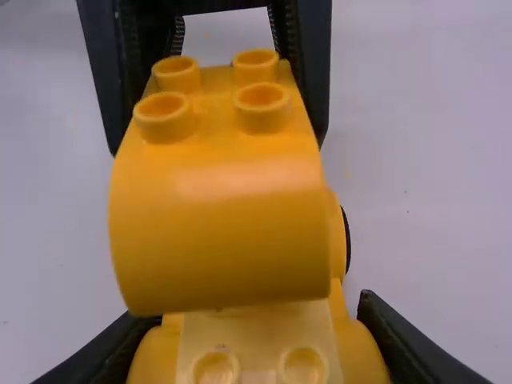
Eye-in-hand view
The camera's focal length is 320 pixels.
**Question:** Before the grasp: does the yellow block seen at [221, 208] fit within a 0.02 m grip aperture? (Y/N)
**Answer:** N

